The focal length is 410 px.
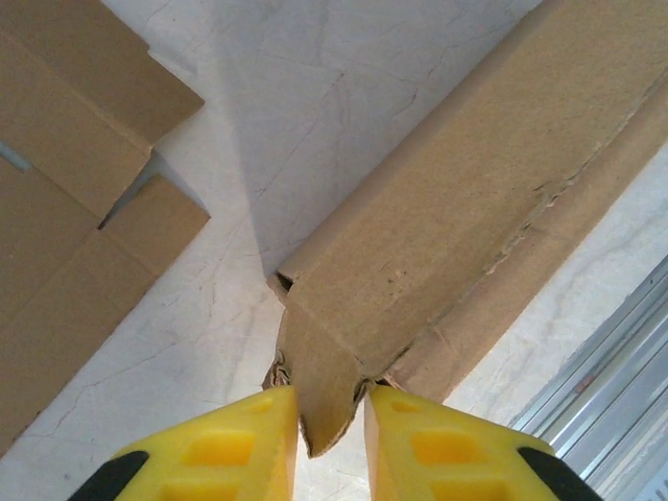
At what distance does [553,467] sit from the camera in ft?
0.19

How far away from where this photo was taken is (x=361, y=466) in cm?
29.0

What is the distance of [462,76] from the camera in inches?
11.75

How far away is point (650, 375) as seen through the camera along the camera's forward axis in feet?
1.10

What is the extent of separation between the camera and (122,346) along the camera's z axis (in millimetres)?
255

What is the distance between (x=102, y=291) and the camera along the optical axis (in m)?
0.25

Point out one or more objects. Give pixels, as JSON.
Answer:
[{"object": "box", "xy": [449, 230]}]

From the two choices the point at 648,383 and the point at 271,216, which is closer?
the point at 271,216

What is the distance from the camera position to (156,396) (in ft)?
0.85

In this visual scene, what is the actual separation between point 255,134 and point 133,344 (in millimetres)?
156

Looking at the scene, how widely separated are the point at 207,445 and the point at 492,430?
4.8 centimetres

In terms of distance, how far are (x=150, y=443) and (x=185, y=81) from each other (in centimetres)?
24.7

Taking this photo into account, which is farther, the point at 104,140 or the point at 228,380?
the point at 228,380

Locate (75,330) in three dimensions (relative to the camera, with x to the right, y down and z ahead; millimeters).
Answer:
(-154, 48, 248)

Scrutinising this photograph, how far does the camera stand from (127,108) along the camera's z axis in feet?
0.77

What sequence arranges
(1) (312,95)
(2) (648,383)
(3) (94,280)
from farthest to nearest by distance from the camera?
1. (2) (648,383)
2. (1) (312,95)
3. (3) (94,280)

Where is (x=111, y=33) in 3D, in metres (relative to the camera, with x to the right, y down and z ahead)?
(-0.132, -0.133, 0.247)

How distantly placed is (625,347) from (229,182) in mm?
338
